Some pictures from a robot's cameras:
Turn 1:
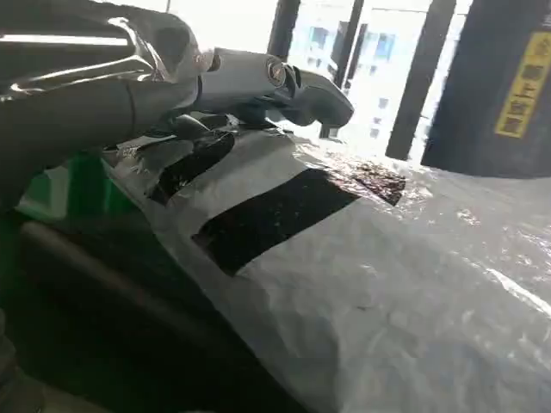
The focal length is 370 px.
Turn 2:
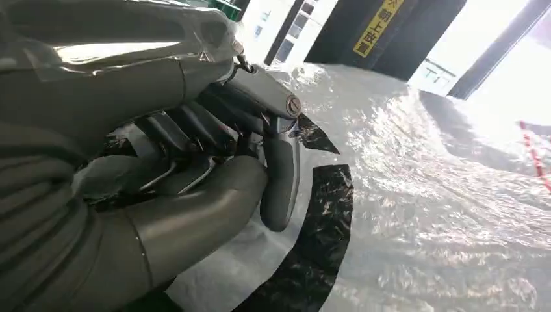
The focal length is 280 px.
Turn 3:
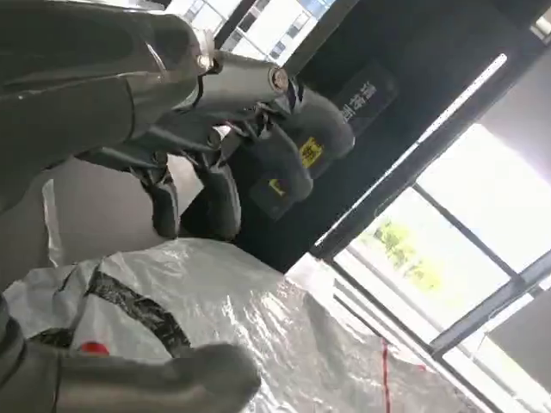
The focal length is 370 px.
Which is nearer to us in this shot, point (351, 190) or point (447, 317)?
Point (351, 190).
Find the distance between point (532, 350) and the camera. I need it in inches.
92.3 in.
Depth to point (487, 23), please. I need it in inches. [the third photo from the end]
14.2 in.
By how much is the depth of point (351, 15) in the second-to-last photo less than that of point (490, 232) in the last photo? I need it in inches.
80.1 in.
